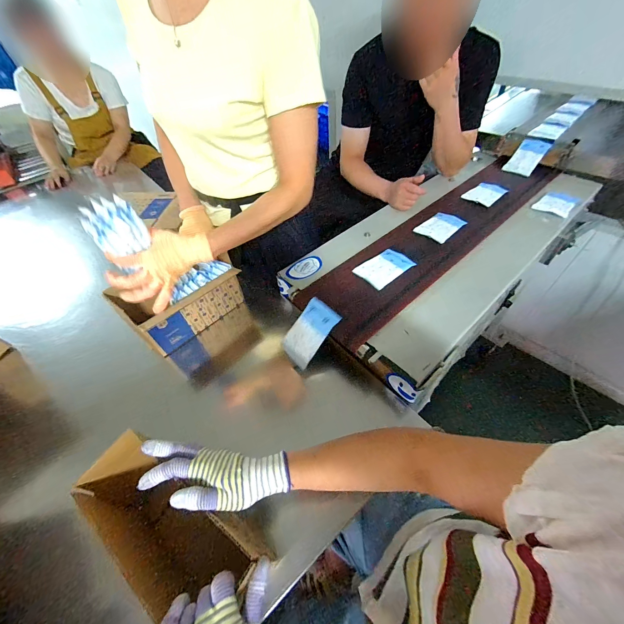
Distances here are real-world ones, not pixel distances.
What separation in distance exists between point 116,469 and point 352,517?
40.8 cm

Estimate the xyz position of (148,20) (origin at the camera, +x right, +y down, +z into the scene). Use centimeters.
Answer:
(-25.8, -45.9, 44.7)

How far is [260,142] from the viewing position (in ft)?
1.785

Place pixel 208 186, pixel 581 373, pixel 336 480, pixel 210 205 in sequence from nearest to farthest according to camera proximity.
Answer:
pixel 336 480
pixel 208 186
pixel 210 205
pixel 581 373

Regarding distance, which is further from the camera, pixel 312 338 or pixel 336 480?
pixel 312 338

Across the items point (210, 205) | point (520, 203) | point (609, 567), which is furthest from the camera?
point (520, 203)

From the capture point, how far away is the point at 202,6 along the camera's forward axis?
420 millimetres

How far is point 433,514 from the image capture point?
18.34 inches

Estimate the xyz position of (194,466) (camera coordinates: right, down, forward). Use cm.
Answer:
(-14.8, 19.6, 36.0)

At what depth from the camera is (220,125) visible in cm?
50.4

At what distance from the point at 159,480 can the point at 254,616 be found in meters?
0.174

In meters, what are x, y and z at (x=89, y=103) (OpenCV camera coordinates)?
(-1.120, -1.051, 1.430)

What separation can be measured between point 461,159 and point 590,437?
94.8 cm

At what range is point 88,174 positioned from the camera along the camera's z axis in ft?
5.305

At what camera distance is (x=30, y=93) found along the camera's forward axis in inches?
53.12

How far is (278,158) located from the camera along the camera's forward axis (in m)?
0.524

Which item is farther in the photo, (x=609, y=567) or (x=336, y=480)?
(x=336, y=480)

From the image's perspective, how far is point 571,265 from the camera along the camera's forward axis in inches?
44.84

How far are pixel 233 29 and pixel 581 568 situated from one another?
683mm

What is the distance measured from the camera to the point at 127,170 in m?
1.524

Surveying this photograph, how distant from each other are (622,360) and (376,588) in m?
1.481

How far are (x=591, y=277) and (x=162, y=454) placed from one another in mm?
1503
